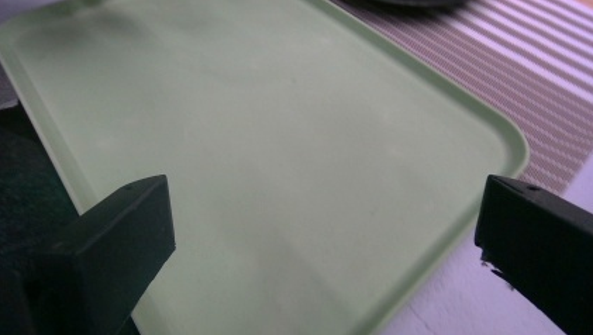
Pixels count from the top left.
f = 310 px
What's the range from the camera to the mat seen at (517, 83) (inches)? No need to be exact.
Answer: 10 in
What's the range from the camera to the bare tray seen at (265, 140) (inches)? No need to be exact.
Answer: 9 in
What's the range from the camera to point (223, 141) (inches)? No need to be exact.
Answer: 9 in
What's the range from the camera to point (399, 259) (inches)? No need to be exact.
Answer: 7 in
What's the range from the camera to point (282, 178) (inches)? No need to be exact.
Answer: 8 in
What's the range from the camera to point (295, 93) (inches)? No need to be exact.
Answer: 10 in
